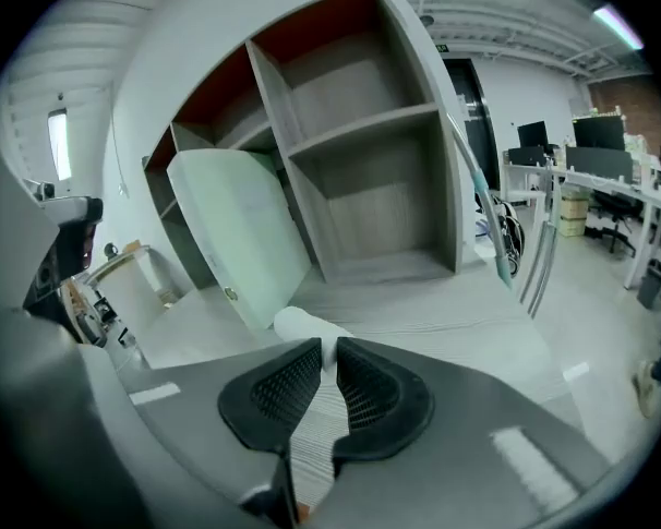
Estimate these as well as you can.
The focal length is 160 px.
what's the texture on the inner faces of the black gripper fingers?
a mesh-like grid pattern

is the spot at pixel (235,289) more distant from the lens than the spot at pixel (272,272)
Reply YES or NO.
NO.

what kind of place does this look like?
it looks like an indoor office or lab space with desks and monitors in the background.

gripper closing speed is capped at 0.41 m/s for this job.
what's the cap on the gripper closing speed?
0.41 m/s

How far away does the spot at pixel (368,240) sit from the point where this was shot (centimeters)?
41.0

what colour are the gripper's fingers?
the gripper's fingers are black.

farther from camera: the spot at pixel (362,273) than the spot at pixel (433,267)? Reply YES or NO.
YES.

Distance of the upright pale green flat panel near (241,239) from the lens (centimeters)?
25.6

